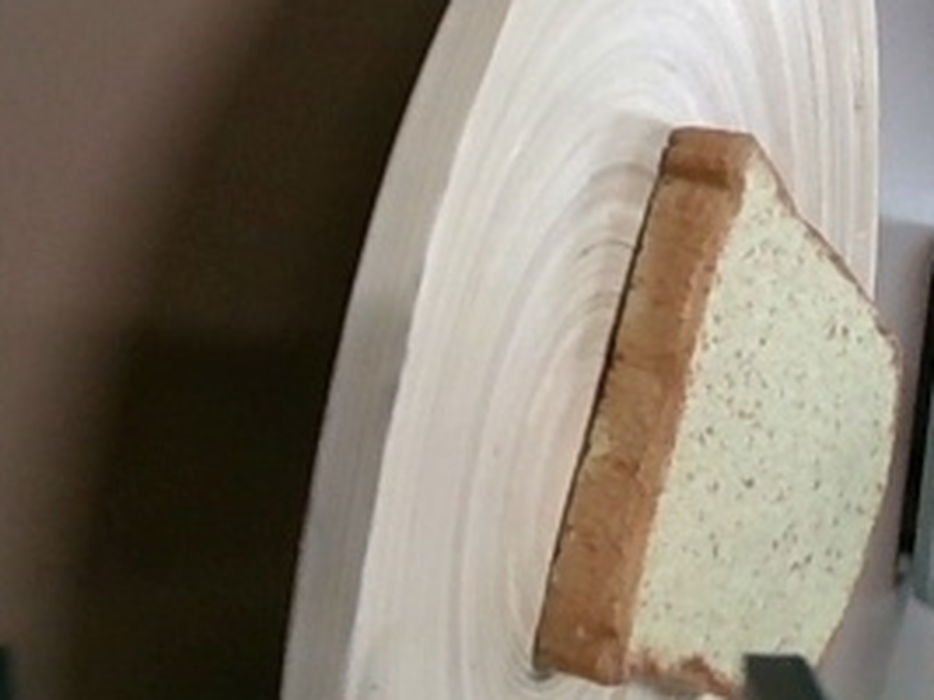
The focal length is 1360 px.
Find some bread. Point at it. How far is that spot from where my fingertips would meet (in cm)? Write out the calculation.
Where the fingertips would meet: at (377, 688), depth ≈ 16.4 cm
Bread: at (725, 491), depth ≈ 28.7 cm
Ahead = object depth − fingertip depth = 28.7 − 16.4 = 12.3 cm
Right of the fingertips ≈ 6.6 cm
Down from the fingertips ≈ 0.5 cm
Distance = √(ahead² + right² + down²) = √(12.3² + 6.6² + 0.5²) = 14.0 cm
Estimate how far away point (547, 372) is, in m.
0.239
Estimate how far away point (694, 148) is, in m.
0.273
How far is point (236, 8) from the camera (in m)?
0.177
